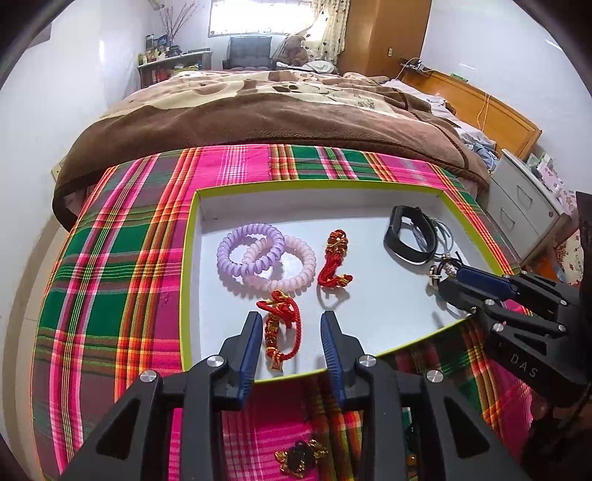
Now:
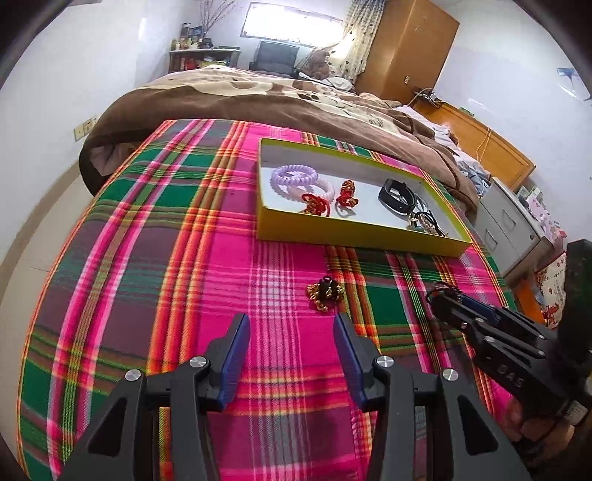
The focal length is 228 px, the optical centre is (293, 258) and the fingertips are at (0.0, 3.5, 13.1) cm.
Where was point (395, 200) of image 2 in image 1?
[410, 249]
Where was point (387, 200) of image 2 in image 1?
[397, 247]
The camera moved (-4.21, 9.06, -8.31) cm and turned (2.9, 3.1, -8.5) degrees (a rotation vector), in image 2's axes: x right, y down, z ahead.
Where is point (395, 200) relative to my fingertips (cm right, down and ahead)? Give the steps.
Match in image 1: (410, 249)
Lens distortion: too large to triangulate
Depth by eye ≈ 26.8 cm
Right of the camera ≈ 13.3 cm
Down from the camera ≈ -7.6 cm
From the fingertips = (right, down, depth) - fingertips = (13.3, -7.6, 26.8) - (0.0, 3.5, 13.1) = (13.3, -11.1, 13.7) cm
Between the fingers? no
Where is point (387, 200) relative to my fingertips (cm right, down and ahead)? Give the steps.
Match in image 1: (397, 247)
Lens distortion: too large to triangulate
Depth by eye ≈ 27.5 cm
Right of the camera ≈ 12.4 cm
Down from the camera ≈ -7.7 cm
From the fingertips = (right, down, depth) - fingertips = (12.4, -7.7, 27.5) - (0.0, 3.5, 13.1) = (12.4, -11.2, 14.4) cm
Between the fingers? no
